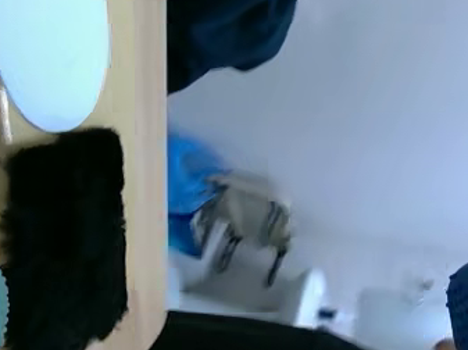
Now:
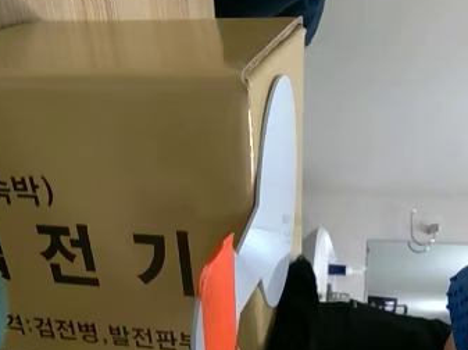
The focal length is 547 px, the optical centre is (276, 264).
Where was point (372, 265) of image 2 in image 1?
[365, 318]
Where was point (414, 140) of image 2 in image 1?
[411, 193]
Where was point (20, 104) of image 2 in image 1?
out of view
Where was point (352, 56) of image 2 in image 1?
[353, 100]
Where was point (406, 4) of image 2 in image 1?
[404, 55]
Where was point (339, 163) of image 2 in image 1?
[339, 208]
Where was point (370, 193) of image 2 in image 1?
[368, 243]
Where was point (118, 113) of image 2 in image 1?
out of view
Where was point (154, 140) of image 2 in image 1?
out of view
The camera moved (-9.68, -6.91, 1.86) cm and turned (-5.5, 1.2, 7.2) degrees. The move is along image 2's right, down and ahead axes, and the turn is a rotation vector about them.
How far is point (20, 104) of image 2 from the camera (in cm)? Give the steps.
In image 1: out of view, so can't triangulate
Estimated depth ≈ 12.8 cm
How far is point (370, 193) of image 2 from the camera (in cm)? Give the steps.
In image 1: (368, 243)
Lens distortion: small
Corrected for the turn = (368, 243) rotated by (5.5, -1.2, -7.2) degrees = (350, 180)
Disparity in x = 350 - 370 = -20 px
Pixels from centre = 350 - 276 = 74 px
Depth = (focal length × move right - pixels from centre × move ahead) / disparity = (547 × (-9.68) - 74 × 1.86) / (-20) = (-5294.96 - 137.64) / (-20) = -5432.6 / (-20) = 271.6 cm
